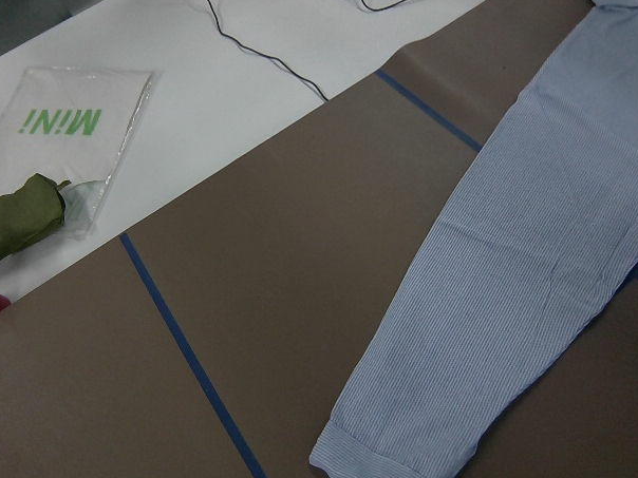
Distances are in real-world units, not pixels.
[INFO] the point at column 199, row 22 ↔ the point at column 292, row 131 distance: 18.6 inches
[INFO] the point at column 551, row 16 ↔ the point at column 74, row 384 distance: 29.5 inches
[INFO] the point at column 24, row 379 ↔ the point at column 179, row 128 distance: 18.0 inches
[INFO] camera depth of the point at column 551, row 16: 26.3 inches
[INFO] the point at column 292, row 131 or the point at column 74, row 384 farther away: the point at column 292, row 131
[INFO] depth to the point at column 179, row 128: 32.3 inches
